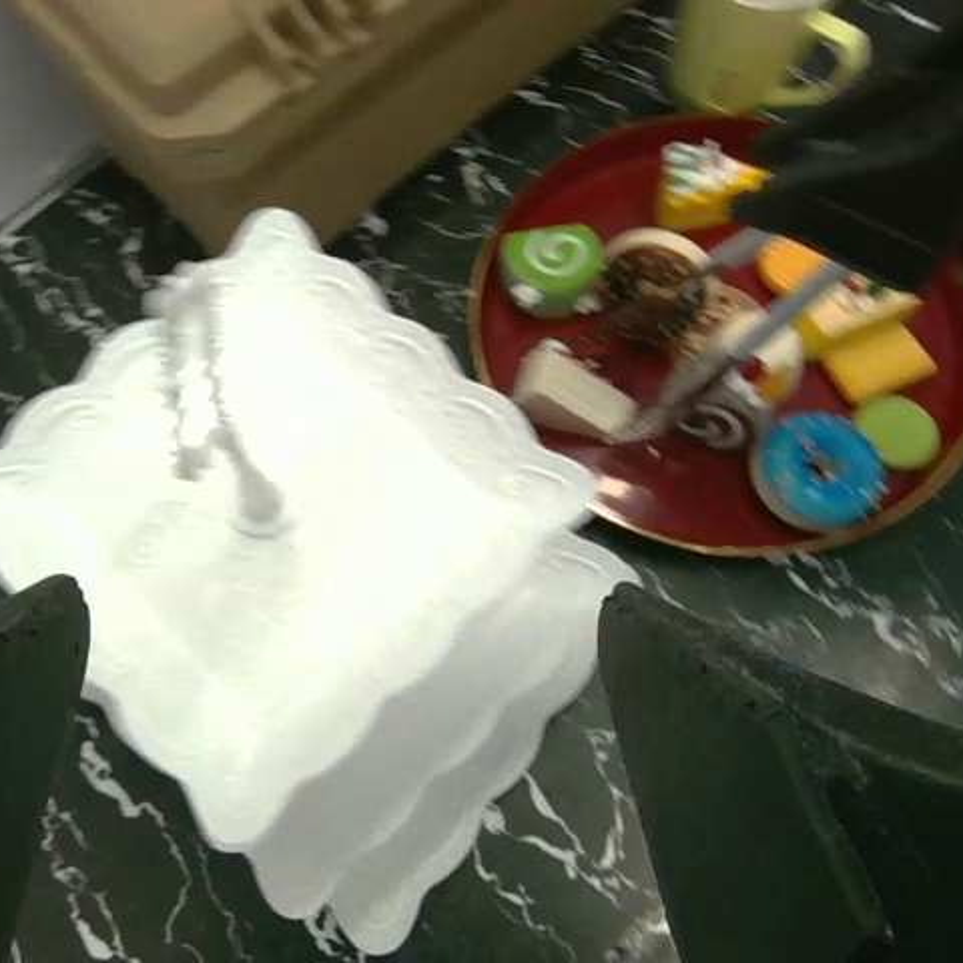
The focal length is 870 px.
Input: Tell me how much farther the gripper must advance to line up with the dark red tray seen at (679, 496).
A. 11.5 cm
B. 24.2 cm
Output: B. 24.2 cm
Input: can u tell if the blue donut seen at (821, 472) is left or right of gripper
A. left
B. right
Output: B. right
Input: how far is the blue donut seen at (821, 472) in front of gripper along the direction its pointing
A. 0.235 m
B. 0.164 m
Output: A. 0.235 m
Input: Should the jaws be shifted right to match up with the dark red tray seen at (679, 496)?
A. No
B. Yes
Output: B. Yes
